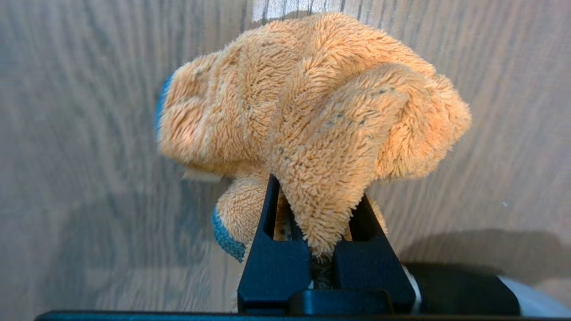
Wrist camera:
Input: Let me check the distance from pixel (17, 239) to pixel (490, 231).
(A) 315 millimetres
(B) 586 millimetres
Output: (A) 315 millimetres
Input: Report the depth value at pixel (198, 207).
(A) 99 millimetres
(B) 170 millimetres
Output: (B) 170 millimetres
Input: i need the depth for pixel (439, 43)
(A) 154 millimetres
(B) 66 millimetres
(C) 234 millimetres
(D) 101 millimetres
Output: (A) 154 millimetres
